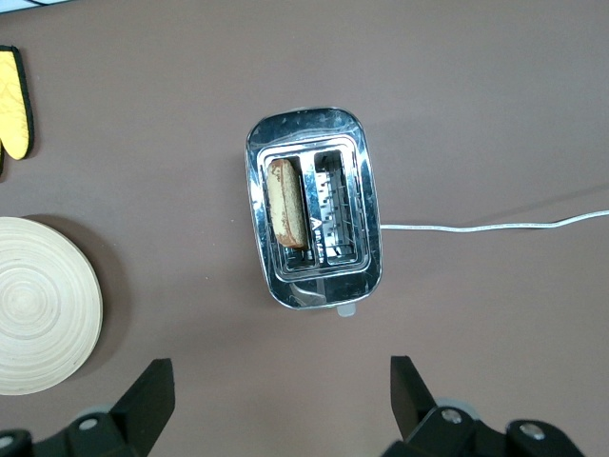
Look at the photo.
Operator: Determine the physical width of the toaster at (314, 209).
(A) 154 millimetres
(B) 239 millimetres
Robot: A
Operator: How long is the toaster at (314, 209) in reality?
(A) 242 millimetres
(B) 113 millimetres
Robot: A
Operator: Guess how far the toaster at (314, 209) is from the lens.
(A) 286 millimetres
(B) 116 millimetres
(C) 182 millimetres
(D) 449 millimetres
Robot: D
